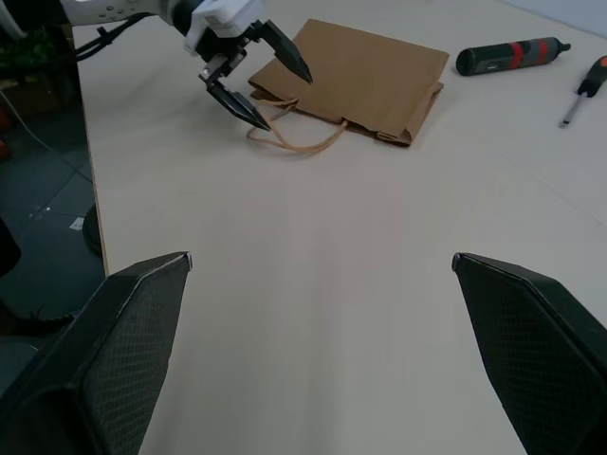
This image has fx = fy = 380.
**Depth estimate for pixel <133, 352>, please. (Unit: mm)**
around 66mm

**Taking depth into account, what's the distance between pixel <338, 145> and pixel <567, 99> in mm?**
around 287mm

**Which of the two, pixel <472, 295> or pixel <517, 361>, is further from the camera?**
pixel <472, 295>

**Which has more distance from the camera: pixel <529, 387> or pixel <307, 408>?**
pixel <307, 408>

